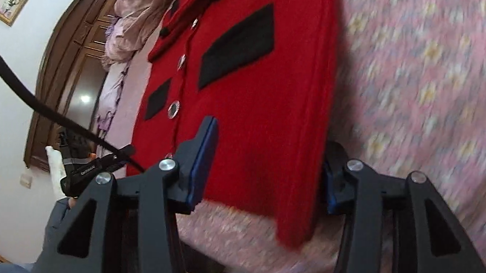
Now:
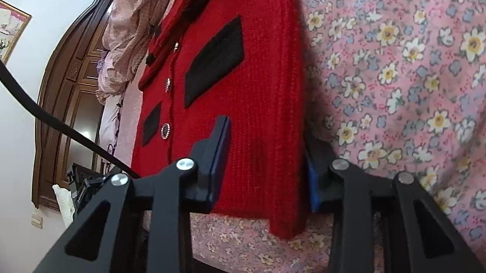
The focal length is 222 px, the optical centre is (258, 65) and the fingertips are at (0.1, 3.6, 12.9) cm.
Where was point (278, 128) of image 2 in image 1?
[302, 129]
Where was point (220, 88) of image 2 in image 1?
[242, 75]
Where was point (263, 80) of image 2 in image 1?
[292, 75]
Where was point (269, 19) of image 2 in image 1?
[306, 13]
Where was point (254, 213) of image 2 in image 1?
[264, 210]
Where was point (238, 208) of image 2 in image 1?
[246, 202]
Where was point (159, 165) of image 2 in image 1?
[163, 143]
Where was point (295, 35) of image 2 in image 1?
[333, 36]
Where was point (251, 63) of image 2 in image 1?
[280, 55]
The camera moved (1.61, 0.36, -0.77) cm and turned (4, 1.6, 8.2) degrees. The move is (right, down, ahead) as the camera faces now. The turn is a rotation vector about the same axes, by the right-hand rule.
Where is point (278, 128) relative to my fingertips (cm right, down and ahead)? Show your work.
Same point in image 1: (302, 129)
Lens distortion: too large to triangulate
Depth ~ 9.8 cm
Right of the camera = (x - centre x) * depth / focal length = (278 - 258) * 9.8 / 222 = 0.9 cm
Down from the camera = (y - centre y) * depth / focal length = (128 - 65) * 9.8 / 222 = 2.8 cm
Offset = (right, down, depth) - fingertips = (0.9, 2.8, 9.8) - (0.1, 3.6, 12.9) = (0.8, -0.8, -3.1) cm
Between the fingers? maybe
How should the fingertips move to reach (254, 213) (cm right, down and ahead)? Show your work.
Same point in image 1: (264, 210)
Lens distortion: too large to triangulate
Depth ~ 11.1 cm
Right of the camera ~ -0.2 cm
Down from the camera ~ 8.8 cm
Offset = (right, down, depth) - fingertips = (-0.2, 8.8, 11.1) - (0.1, 3.6, 12.9) = (-0.3, 5.2, -1.8) cm
Between the fingers? no
